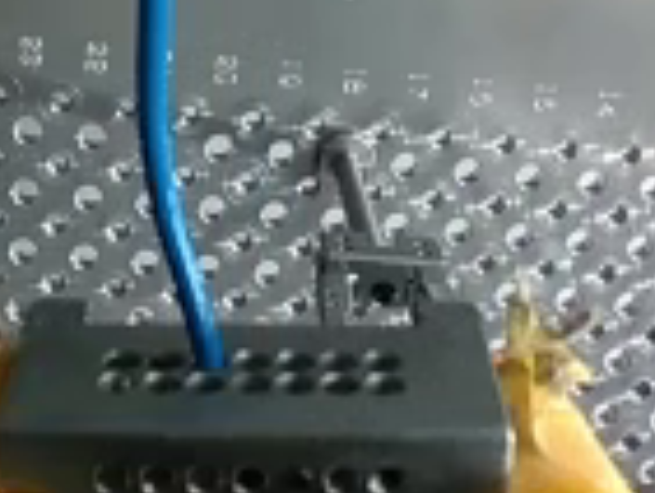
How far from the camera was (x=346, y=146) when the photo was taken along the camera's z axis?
444mm

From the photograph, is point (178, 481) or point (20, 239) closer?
point (178, 481)

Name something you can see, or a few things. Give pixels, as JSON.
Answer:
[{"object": "dark grey connector", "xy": [239, 374]}]

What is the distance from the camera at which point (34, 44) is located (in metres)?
0.430

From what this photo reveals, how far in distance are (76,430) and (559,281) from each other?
1.181 ft

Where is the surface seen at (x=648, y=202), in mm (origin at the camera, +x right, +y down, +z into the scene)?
(103, -14, 459)

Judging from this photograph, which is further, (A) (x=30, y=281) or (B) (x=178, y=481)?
(A) (x=30, y=281)

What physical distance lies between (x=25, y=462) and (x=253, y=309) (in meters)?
0.343

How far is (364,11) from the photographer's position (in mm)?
434

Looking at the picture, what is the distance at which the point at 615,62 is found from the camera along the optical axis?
1.455 ft

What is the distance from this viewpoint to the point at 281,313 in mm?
464

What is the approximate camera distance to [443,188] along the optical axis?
0.453 metres

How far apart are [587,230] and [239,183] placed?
0.376ft

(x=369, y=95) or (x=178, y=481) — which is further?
(x=369, y=95)

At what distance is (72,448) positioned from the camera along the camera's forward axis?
0.119 meters

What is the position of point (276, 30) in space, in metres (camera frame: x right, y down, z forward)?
(-0.016, -0.066, 0.433)

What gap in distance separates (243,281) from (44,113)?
0.084m

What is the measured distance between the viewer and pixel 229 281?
45.8cm
